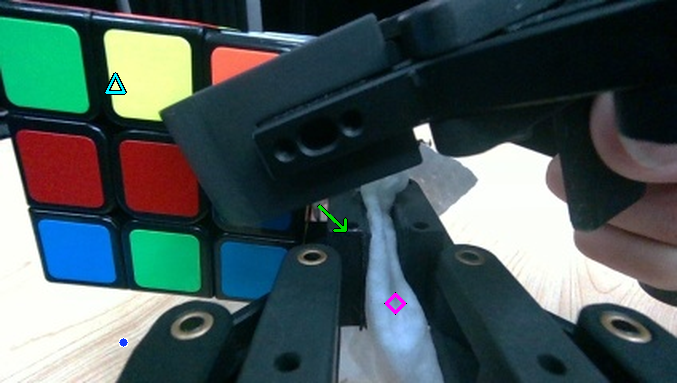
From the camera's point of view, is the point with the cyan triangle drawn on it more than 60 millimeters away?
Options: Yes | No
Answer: Yes
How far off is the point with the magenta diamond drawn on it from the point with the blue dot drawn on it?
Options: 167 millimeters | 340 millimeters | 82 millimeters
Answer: 167 millimeters
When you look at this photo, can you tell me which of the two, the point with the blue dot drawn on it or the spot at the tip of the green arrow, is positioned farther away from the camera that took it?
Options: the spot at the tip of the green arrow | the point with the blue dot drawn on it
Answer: the point with the blue dot drawn on it
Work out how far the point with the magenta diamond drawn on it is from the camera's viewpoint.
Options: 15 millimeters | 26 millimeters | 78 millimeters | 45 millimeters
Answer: 78 millimeters
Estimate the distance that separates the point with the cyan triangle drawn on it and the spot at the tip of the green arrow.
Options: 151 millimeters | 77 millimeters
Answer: 77 millimeters
